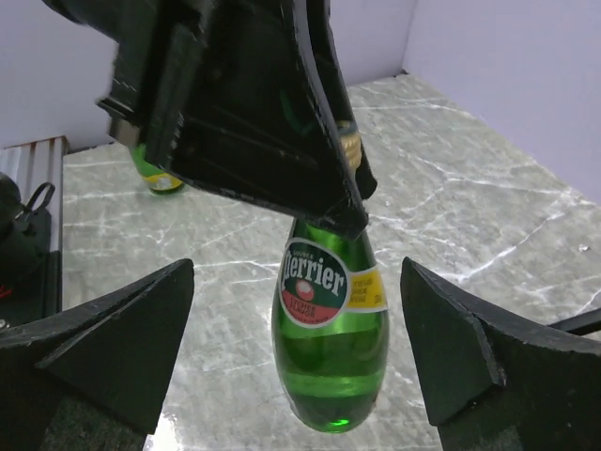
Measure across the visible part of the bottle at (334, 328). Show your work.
True size ≈ 6.1 cm
Opposite edges: (271, 321), (388, 335)
Size in the image = √((388 − 271)² + (335 − 321)²) = 118 px
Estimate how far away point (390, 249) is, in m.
0.47
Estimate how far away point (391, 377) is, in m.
0.36
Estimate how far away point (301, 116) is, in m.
0.12
